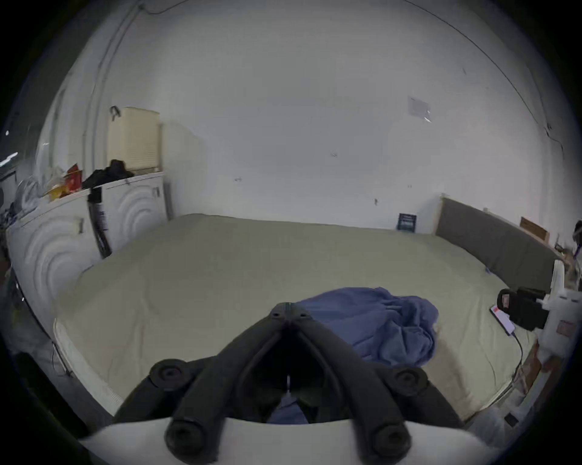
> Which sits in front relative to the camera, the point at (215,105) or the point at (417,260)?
point at (417,260)
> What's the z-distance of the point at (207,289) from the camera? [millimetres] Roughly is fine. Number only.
463
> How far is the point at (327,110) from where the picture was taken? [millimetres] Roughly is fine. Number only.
920
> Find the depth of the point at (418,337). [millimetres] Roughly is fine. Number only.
261
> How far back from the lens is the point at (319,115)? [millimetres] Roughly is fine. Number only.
937
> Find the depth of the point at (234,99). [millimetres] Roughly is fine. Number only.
911
